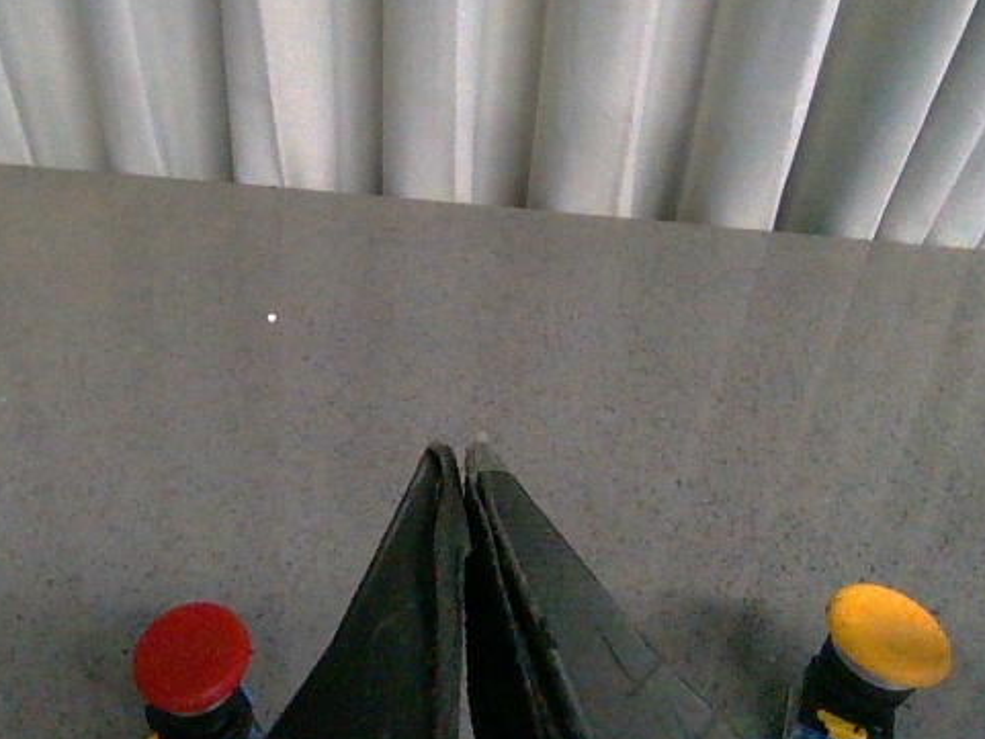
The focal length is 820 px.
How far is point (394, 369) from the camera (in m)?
0.519
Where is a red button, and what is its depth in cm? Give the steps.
Location: (193, 654)
Endpoints: (156, 622), (228, 695)
Size in the image = sqrt((228 - 156)^2 + (695 - 622)^2) = 103 px
True size ≈ 3.4 cm
Depth = focal length * true size / size in the image = 820 * 3.4 / 103 = 27.1 cm
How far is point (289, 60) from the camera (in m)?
0.662
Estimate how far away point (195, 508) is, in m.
0.410
